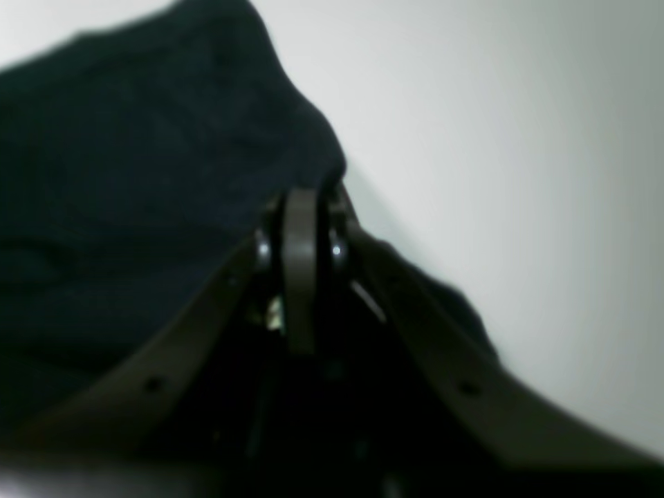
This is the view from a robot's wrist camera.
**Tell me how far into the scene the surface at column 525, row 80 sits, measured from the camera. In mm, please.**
197 mm.

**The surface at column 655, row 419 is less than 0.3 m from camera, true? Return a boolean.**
true

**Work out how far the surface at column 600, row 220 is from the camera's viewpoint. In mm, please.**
It's roughly 184 mm from the lens.

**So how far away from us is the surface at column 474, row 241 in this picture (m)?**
About 0.172 m.

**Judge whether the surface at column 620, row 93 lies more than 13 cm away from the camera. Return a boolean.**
true

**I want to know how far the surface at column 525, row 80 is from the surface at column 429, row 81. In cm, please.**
Just about 5.1 cm.

